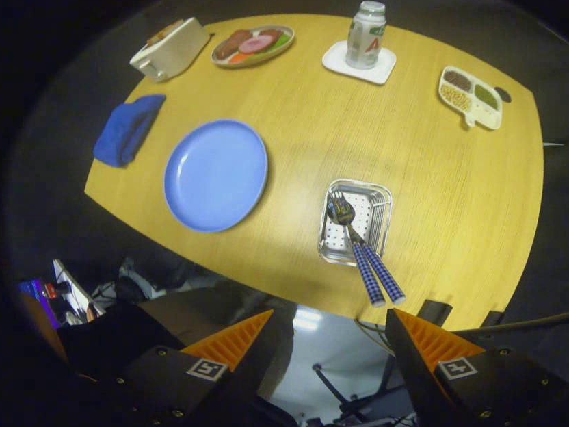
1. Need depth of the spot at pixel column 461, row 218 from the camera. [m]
0.286m
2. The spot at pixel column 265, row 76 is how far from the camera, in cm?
38.4cm
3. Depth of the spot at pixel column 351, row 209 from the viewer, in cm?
30.8cm
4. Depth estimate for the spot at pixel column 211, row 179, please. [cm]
37.8cm
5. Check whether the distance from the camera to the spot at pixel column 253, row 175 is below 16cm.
No
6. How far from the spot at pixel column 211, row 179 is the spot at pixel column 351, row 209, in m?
0.242m
